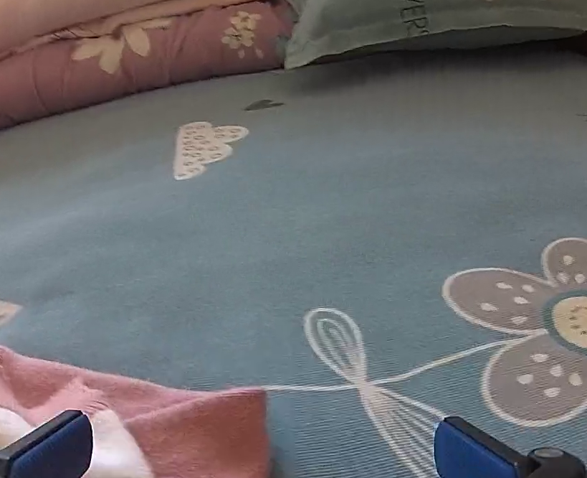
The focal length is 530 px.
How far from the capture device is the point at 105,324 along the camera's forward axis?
291 mm

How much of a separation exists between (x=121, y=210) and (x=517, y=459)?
1.209ft

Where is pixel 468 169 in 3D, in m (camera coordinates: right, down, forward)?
(0.134, -0.055, 0.394)

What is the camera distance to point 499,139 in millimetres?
432

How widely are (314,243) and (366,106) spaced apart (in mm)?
243

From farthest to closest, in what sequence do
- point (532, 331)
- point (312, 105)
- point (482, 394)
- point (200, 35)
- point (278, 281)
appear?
point (200, 35)
point (312, 105)
point (278, 281)
point (532, 331)
point (482, 394)

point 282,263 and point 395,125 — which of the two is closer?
point 282,263

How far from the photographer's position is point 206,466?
0.187 m

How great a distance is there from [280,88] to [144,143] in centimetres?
18.1

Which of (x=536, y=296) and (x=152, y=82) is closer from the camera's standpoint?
(x=536, y=296)

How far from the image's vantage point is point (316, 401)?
229 mm

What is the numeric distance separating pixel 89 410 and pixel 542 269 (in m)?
0.252

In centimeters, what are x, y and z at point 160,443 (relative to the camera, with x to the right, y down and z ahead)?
(-5.2, 8.0, 19.5)

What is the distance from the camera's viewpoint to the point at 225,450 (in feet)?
0.630

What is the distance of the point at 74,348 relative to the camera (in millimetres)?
277

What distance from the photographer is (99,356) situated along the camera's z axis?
27.0 centimetres

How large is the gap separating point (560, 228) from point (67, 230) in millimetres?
359

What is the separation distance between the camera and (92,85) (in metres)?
0.704

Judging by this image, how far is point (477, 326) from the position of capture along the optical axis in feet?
0.840

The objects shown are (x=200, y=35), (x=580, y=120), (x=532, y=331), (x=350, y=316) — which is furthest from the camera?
(x=200, y=35)

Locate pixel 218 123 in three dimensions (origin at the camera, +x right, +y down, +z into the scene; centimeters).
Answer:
(-7.6, -12.0, 54.4)

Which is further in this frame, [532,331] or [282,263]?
[282,263]

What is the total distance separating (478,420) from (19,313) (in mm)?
278
